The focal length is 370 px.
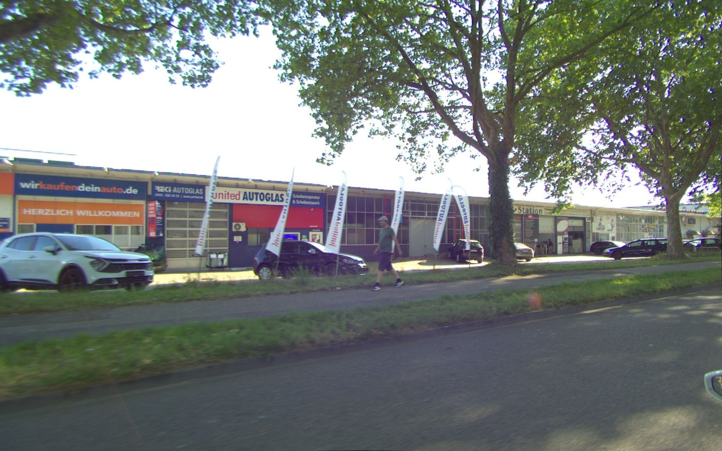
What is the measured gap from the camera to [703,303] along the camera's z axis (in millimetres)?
8178

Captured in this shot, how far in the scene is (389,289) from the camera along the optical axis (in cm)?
833

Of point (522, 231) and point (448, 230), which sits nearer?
point (448, 230)

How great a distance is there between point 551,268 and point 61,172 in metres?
22.9

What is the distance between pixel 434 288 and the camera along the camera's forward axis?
8.52 m

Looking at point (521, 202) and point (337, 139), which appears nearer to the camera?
point (337, 139)

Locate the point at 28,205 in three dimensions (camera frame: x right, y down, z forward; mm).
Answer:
(-16401, -1060, 18095)

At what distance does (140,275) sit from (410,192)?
2312 centimetres

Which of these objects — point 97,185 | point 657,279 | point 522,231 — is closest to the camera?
point 657,279

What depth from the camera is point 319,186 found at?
2599cm

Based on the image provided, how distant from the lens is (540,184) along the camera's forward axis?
25643mm

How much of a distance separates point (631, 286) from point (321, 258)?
8.83 metres

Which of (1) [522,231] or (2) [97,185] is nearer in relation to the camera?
(2) [97,185]

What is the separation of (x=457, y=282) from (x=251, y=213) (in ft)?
56.0

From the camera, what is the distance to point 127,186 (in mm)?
20023

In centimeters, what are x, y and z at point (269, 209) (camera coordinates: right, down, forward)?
(-615, -119, 2417)

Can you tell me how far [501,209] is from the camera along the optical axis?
1371 cm

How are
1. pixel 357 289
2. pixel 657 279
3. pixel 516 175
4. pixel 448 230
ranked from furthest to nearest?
pixel 448 230 > pixel 516 175 > pixel 657 279 > pixel 357 289

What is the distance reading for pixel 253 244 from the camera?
23667 millimetres

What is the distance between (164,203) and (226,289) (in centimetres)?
1613

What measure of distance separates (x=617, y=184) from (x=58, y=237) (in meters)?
22.5

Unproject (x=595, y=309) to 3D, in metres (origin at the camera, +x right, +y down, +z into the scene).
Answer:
(4.76, 1.60, 7.62)

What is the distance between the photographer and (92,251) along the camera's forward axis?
8.76m
